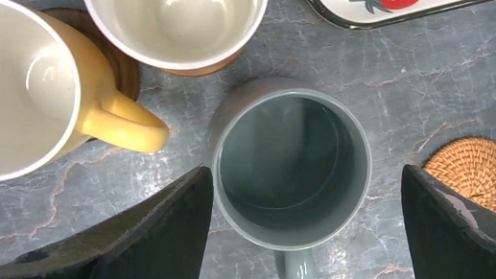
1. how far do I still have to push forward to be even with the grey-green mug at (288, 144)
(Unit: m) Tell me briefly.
Approx. 0.107 m.
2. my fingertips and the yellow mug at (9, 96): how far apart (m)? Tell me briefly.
Looks like 0.196 m.
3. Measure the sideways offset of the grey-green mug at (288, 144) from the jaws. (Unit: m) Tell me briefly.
Approximately 0.014 m left.
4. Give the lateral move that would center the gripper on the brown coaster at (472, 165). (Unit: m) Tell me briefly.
Roughly 0.136 m right.
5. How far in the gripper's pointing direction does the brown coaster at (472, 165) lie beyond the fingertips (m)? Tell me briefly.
0.109 m in the pointing direction.
